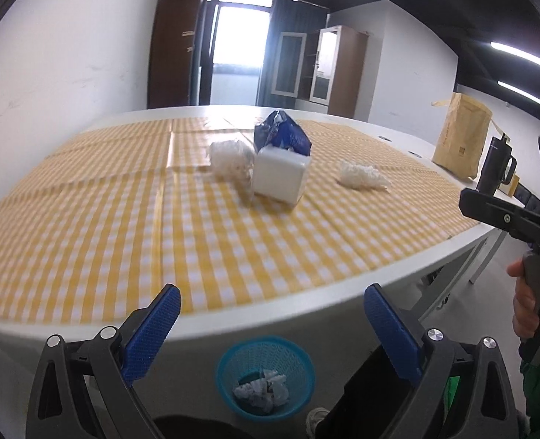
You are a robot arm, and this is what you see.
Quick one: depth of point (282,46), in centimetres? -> I'd estimate 261.7 centimetres.
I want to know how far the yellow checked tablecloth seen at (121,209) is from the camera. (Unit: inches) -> Approximately 9.1 inches.
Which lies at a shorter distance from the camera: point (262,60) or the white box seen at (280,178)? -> The white box seen at (280,178), I think.
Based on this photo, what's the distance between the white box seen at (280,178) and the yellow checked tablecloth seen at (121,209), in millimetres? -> It comes to 198 millimetres.
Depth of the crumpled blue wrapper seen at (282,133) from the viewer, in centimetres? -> Estimated at 28.9 centimetres.
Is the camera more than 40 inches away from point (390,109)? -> Yep.
